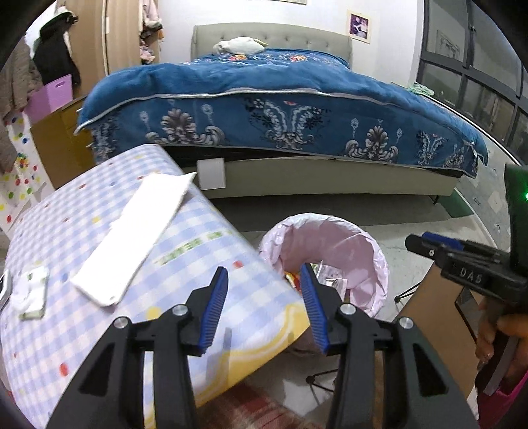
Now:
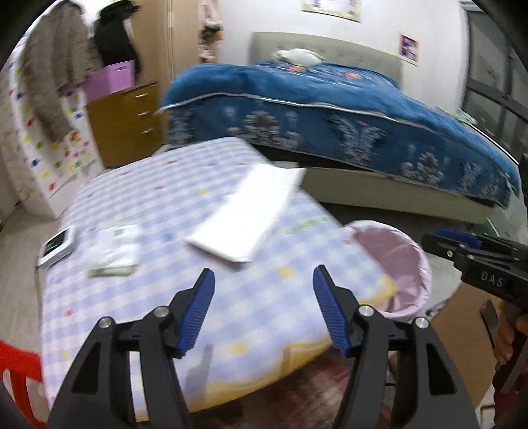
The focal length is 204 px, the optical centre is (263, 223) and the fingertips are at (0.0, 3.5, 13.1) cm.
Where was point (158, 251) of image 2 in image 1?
[58, 293]
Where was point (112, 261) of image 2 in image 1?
[27, 307]
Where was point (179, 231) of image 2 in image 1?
[71, 270]
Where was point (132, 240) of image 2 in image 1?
[38, 284]
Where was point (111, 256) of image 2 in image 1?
[26, 302]
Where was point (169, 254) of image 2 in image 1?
[64, 295]
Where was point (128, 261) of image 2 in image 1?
[37, 306]
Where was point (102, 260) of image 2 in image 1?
[21, 306]
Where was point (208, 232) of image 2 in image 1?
[86, 271]
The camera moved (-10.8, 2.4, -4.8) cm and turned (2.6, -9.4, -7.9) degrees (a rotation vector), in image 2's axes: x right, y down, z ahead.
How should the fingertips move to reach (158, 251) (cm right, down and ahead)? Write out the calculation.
Same point in image 1: (58, 293)
Lens distortion: too large to triangulate
Depth: about 22.2 cm
Right of the camera: about -12.7 cm
Down from the camera: about 3.5 cm
Offset = (right, down, depth) - fingertips = (-12.7, 3.5, 22.2) - (0.0, 3.5, 13.1) = (-12.7, 0.0, 9.1) cm
Between the fingers? no
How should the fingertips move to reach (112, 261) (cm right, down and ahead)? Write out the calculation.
Same point in image 1: (27, 307)
Lens distortion: too large to triangulate
Depth: about 19.0 cm
Right of the camera: about -18.0 cm
Down from the camera: about 4.6 cm
Offset = (right, down, depth) - fingertips = (-18.0, 4.6, 19.0) - (0.0, 3.5, 13.1) = (-18.0, 1.1, 5.9) cm
Between the fingers? no
